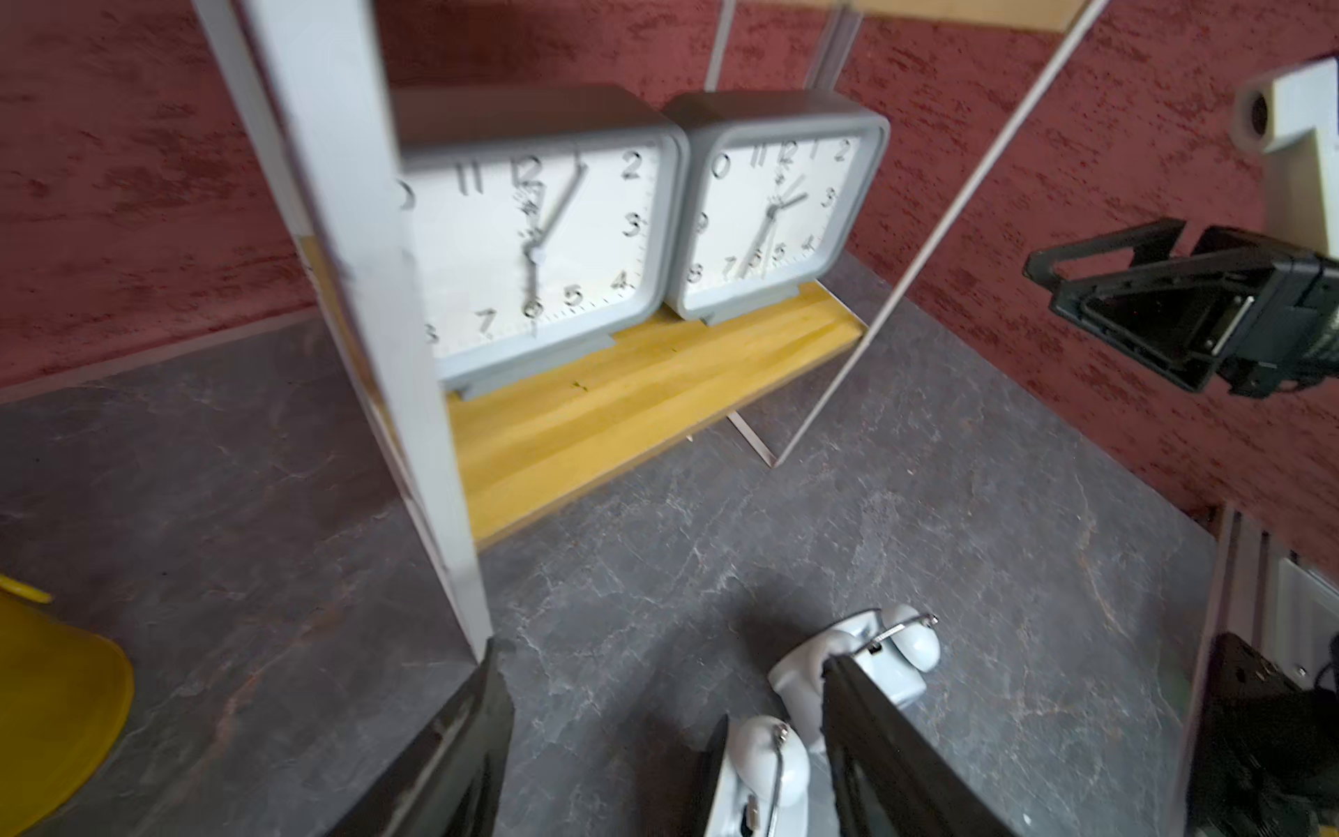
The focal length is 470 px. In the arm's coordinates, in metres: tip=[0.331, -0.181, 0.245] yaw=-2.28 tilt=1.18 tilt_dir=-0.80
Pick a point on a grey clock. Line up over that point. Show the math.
Grey clock: at (788, 149)
Spot straight below the gripper: (576, 785)
Gap right in the picture ~ 0.066 m
Gap up in the picture ~ 0.238 m
Picture right, in the arm's axes = (cos(yaw), sin(yaw)) = (cos(-2.28), sin(-2.28)) = (-0.651, -0.759)
Picture up, in the arm's axes = (-sin(yaw), cos(yaw)) = (0.759, -0.651)
Move = gap right * picture right + gap up * picture up = 0.066 * (-0.651, -0.759) + 0.238 * (0.759, -0.651) = (0.138, -0.205) m
Target = tip + move = (0.331, -0.181) + (0.138, -0.205) = (0.469, -0.386) m
Length of the move = sqrt(0.138**2 + (-0.205)**2) = 0.247 m
Lined up already (within 0.02 m)? 0.247 >= 0.02, so no
